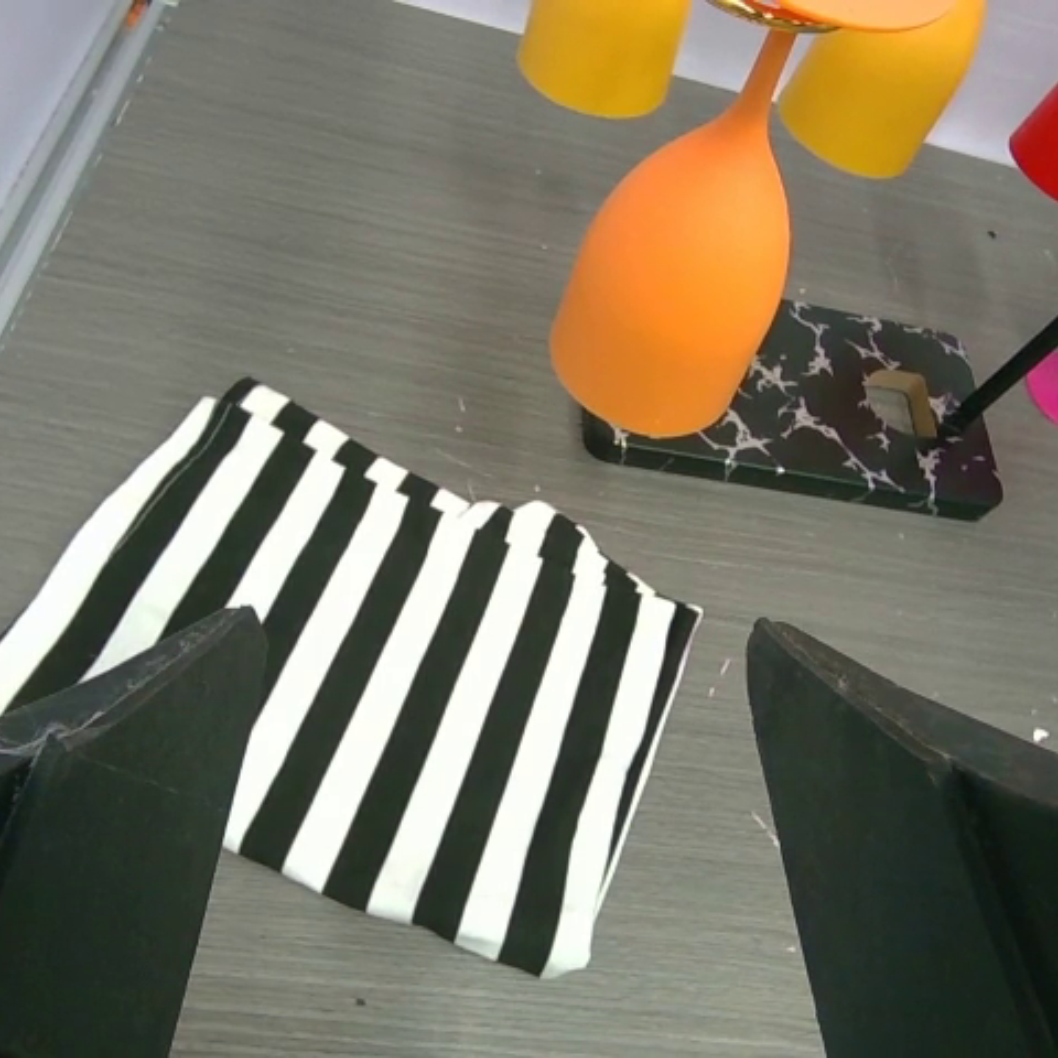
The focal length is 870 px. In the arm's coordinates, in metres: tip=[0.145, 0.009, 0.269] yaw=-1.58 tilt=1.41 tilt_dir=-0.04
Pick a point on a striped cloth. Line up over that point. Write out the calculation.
Striped cloth: at (474, 673)
Where the gripper would land: (394, 862)
Gap right in the image ≈ 0.032 m
Gap up in the image ≈ 0.087 m
Image right, in the arm's axes = (cos(yaw), sin(yaw)) = (cos(-1.58), sin(-1.58)) = (-0.009, -1.000)
Image up, in the arm's axes = (-sin(yaw), cos(yaw)) = (1.000, -0.009)
Move = gap right × image right + gap up × image up = 0.032 × (-0.009, -1.000) + 0.087 × (1.000, -0.009) = (0.087, -0.033) m
Target = tip + move = (0.145, 0.009) + (0.087, -0.033) = (0.232, -0.024) m
Length of the move = √(0.087² + (-0.033)²) = 0.093 m
Already lined up (within 0.02 m)? 0.093 ≥ 0.02, so no
